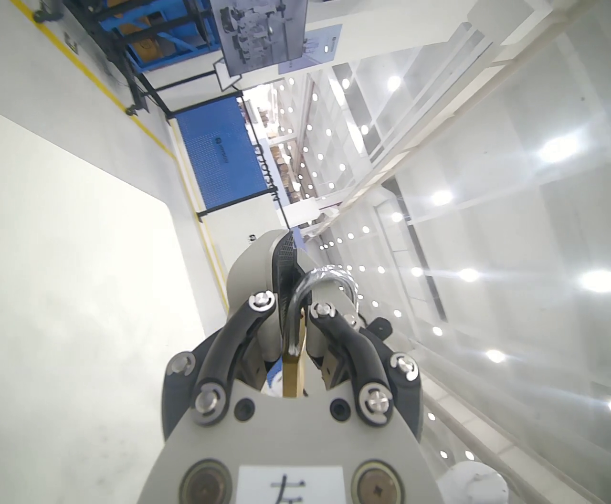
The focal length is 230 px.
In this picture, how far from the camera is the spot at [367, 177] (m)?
6.971
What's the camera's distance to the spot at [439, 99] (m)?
4.273
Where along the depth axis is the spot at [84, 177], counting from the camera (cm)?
33.3
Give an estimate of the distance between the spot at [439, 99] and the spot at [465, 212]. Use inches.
97.8
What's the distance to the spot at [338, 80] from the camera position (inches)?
265.3
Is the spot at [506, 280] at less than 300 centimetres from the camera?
No
